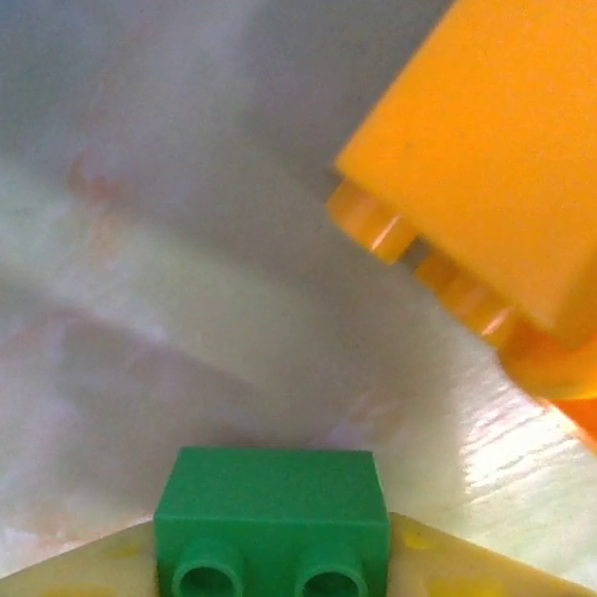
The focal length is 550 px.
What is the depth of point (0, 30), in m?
0.081
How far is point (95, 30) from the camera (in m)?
0.080
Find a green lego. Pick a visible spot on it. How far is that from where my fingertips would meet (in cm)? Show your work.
Where the fingertips would meet: at (270, 547), depth: about 9.3 cm
Green lego: at (273, 536), depth: about 7.5 cm
Forward = object depth - fingertip depth = 7.5 - 9.3 = -1.8 cm
Right of the fingertips: about 0.0 cm
Down from the fingertips: about -0.9 cm
Total distance = sqrt(forward^2 + right^2 + down^2) = sqrt((-1.8)^2 + 0.0^2 + (-0.9)^2) = 2.0 cm
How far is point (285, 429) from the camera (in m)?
0.095
